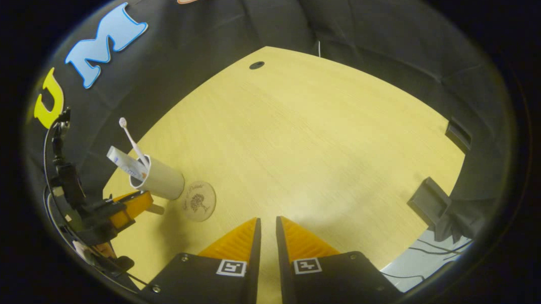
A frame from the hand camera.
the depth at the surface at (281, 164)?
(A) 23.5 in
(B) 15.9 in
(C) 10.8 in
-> (C)
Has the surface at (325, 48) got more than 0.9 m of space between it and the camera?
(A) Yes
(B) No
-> (B)
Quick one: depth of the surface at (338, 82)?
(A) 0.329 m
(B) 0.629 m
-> (A)
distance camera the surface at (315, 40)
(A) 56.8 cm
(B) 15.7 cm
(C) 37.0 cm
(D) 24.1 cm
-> (A)
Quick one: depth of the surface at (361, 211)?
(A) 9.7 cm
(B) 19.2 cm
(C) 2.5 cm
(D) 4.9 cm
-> (B)
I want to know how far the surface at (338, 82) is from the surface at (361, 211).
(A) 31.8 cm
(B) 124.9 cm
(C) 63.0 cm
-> (A)
